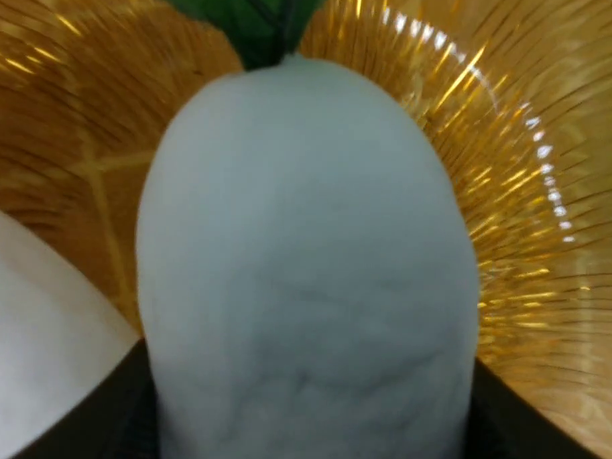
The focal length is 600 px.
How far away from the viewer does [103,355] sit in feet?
0.437

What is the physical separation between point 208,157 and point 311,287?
0.024 metres

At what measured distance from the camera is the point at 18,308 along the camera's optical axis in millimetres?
131

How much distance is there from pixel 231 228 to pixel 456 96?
119 millimetres

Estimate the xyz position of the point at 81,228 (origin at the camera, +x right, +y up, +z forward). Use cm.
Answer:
(-6.4, 0.0, 17.1)

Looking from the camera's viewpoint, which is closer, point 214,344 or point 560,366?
point 214,344

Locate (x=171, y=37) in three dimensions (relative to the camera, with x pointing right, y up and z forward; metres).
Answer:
(-0.036, 0.051, 0.162)

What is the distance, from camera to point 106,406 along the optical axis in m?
0.088

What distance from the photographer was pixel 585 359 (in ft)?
0.619

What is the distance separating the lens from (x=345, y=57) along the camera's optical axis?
0.176 meters

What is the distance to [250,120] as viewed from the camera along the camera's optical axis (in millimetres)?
88

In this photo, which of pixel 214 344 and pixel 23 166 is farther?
pixel 23 166

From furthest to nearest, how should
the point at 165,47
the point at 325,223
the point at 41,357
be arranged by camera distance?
the point at 165,47, the point at 41,357, the point at 325,223

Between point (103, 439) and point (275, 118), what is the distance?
0.165ft

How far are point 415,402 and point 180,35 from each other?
0.388 ft

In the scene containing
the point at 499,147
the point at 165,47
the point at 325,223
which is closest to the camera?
the point at 325,223

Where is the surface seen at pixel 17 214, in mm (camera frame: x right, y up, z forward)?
(-80, 4, 167)

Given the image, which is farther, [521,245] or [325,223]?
[521,245]

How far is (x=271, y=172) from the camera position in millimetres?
83

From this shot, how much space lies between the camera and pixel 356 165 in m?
0.086

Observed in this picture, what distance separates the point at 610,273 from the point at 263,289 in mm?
143

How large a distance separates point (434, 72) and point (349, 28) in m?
0.028

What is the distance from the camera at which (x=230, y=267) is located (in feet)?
0.266
